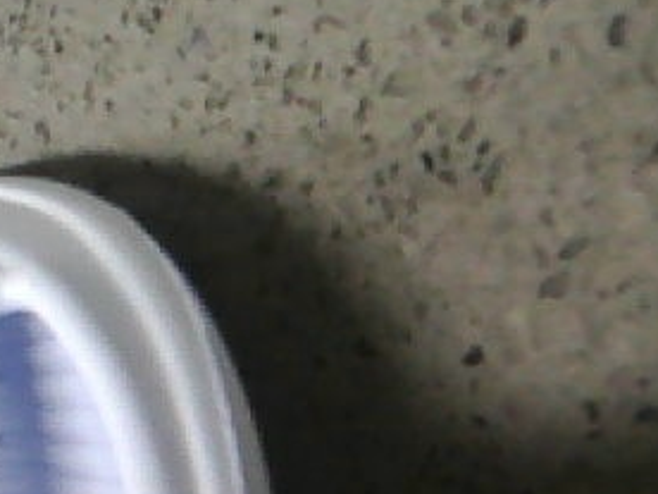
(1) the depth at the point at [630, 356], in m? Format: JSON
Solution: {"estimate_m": 0.117}
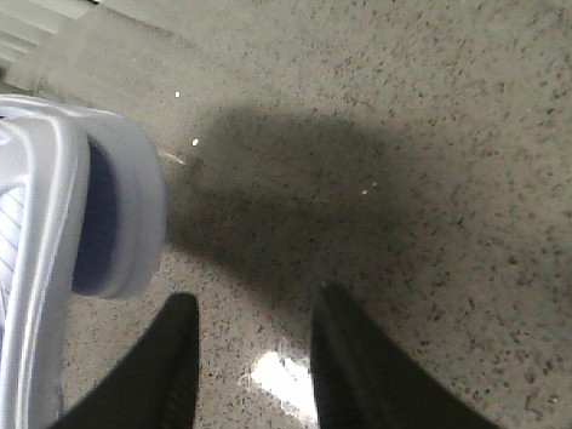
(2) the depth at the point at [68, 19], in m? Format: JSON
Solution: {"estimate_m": 1.035}
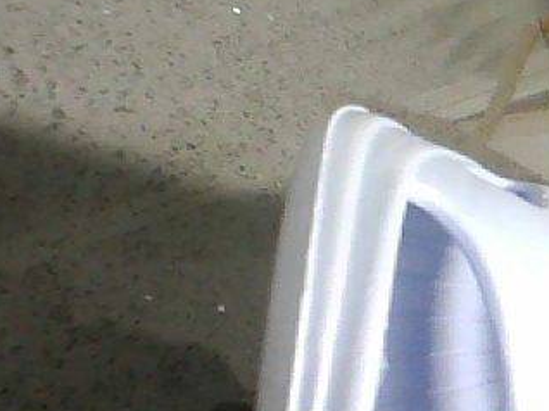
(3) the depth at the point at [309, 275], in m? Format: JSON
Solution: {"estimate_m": 0.104}
